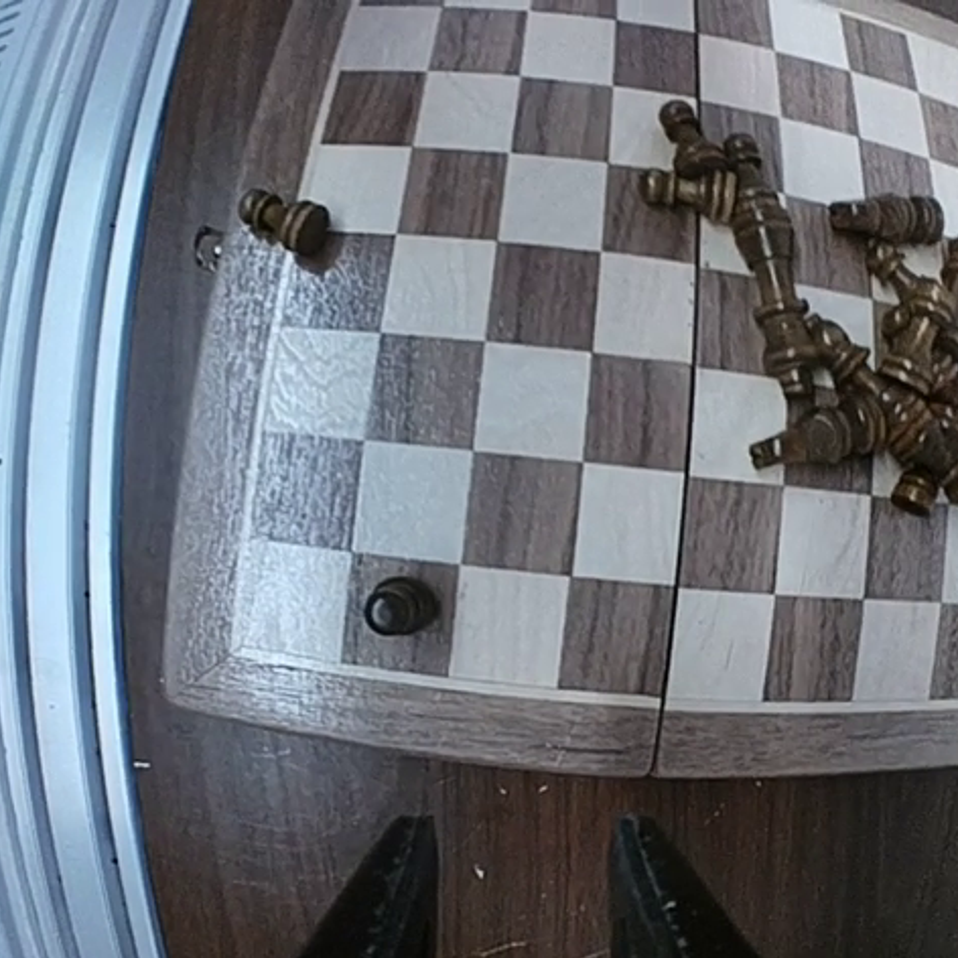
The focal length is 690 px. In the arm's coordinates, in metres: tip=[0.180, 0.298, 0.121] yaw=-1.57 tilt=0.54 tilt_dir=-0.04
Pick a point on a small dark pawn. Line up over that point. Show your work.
Small dark pawn: at (295, 224)
Where the gripper would land: (513, 724)
Error right in the picture ≈ -0.059 m
Error up in the picture ≈ 0.135 m
Picture right, in the arm's axes = (cos(yaw), sin(yaw)) = (cos(-1.57), sin(-1.57)) = (0.001, -1.000)
Picture up, in the arm's axes = (-sin(yaw), cos(yaw)) = (1.000, 0.001)
Move = error right × picture right + error up × picture up = -0.059 × (0.001, -1.000) + 0.135 × (1.000, 0.001) = (0.135, 0.059) m
Goal = tip + move = (0.180, 0.298) + (0.135, 0.059) = (0.315, 0.357) m
Length of the move = √(0.135² + 0.059²) = 0.147 m
Already lined up (within 0.02 m)? 0.147 ≥ 0.02, so no
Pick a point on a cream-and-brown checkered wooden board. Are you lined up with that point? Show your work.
Cream-and-brown checkered wooden board: at (516, 396)
Where the gripper would land: (513, 724)
Error right in the picture ≈ 0.002 m
Error up in the picture ≈ 0.088 m
Picture right, in the arm's axes = (cos(yaw), sin(yaw)) = (cos(-1.57), sin(-1.57)) = (0.001, -1.000)
Picture up, in the arm's axes = (-sin(yaw), cos(yaw)) = (1.000, 0.001)
Move = error right × picture right + error up × picture up = 0.002 × (0.001, -1.000) + 0.088 × (1.000, 0.001) = (0.088, -0.002) m
Goal = tip + move = (0.180, 0.298) + (0.088, -0.002) = (0.268, 0.296) m
Length of the move = √(0.088² + (-0.002)²) = 0.088 m
Lined up (within 0.02 m)? 0.088 ≥ 0.02, so no
